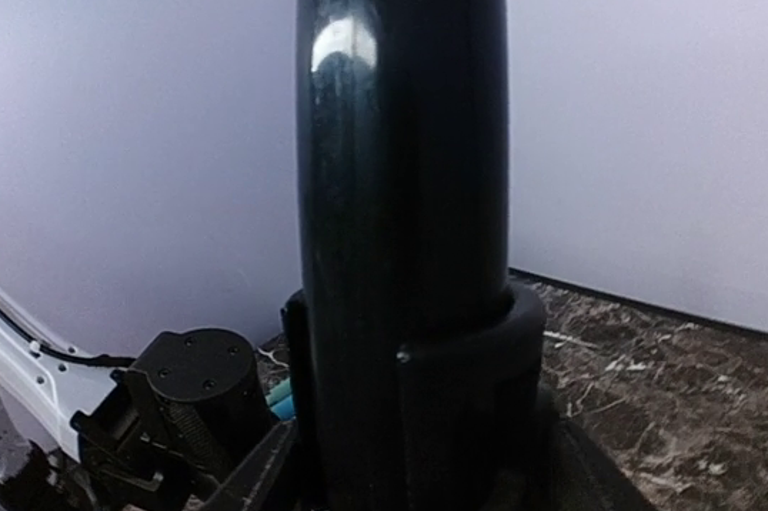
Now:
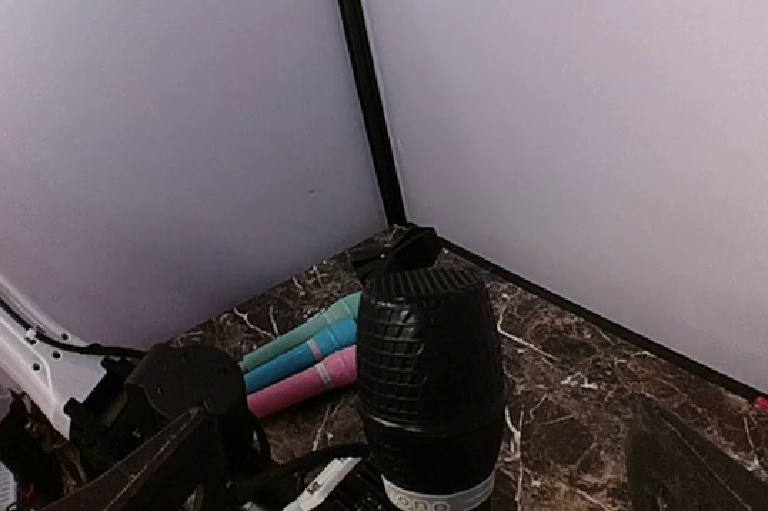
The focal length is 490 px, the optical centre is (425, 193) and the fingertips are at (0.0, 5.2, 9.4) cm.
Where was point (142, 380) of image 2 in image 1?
[142, 366]
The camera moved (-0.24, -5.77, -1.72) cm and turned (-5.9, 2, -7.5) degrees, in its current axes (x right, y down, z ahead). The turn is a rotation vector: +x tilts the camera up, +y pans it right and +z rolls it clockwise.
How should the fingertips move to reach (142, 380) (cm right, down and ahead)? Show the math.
Same point in image 1: (142, 366)
Lens distortion: too large to triangulate
Depth ≈ 22.9 cm
Right of the camera ≈ -15.9 cm
Down from the camera ≈ 10.4 cm
From the fingertips = (right, down, depth) − fingertips = (-15.9, 10.4, 22.9) − (0.0, 5.2, 9.4) = (-15.9, 5.2, 13.5) cm
Is that point where the fingertips would close? no
